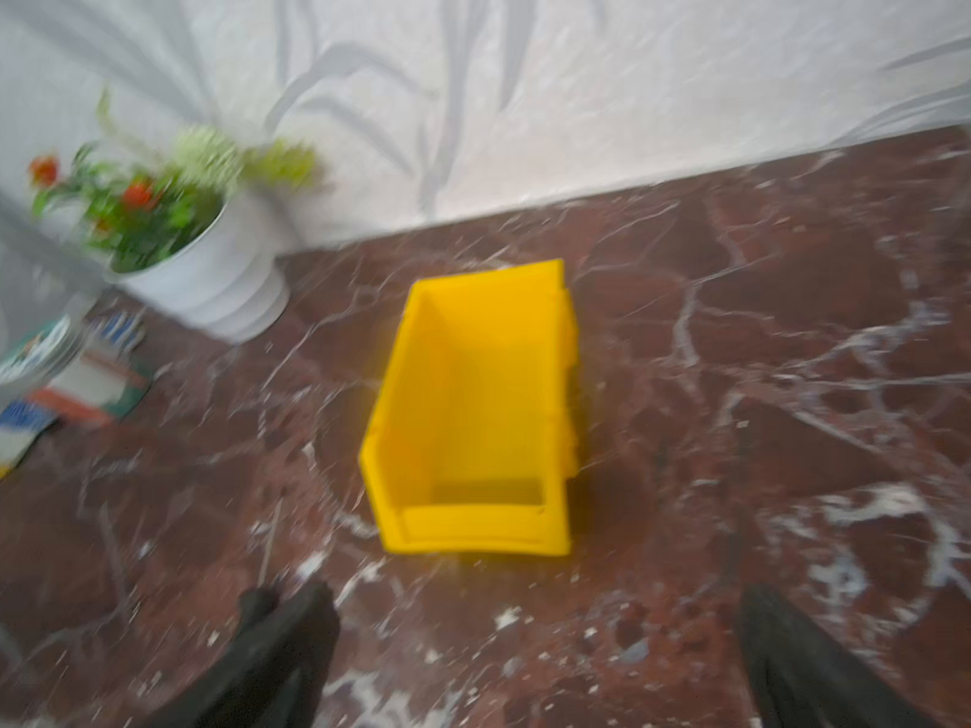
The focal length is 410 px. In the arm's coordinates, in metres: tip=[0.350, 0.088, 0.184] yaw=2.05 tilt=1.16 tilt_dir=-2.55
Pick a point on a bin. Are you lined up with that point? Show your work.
Bin: pixel (480, 390)
Going straight down, the gripper lands at: (619, 669)
Error right in the image ≈ -0.093 m
Error up in the image ≈ 0.183 m
Image right, in the arm's axes = (cos(yaw), sin(yaw)) = (cos(2.05), sin(2.05)) = (-0.461, 0.887)
Image up, in the arm's axes = (-sin(yaw), cos(yaw)) = (-0.887, -0.461)
Move = error right * image right + error up * image up = -0.093 * (-0.461, 0.887) + 0.183 * (-0.887, -0.461) = (-0.119, -0.167) m
New position = tip + move = (0.350, 0.088) + (-0.119, -0.167) = (0.231, -0.079) m
Distance to move = sqrt((-0.119)^2 + (-0.167)^2) = 0.205 m
Lined up (within 0.02 m)? 0.205 >= 0.02, so no
